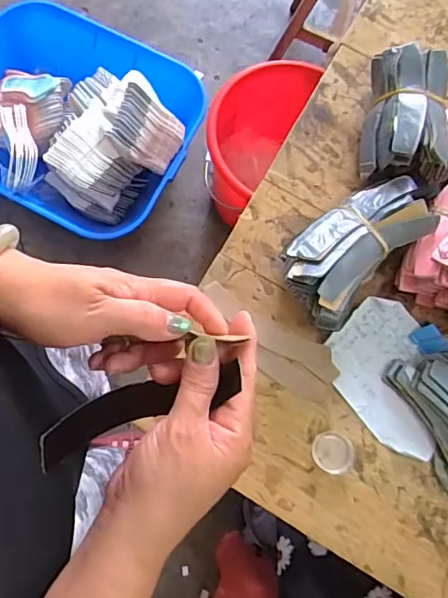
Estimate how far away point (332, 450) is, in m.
0.605
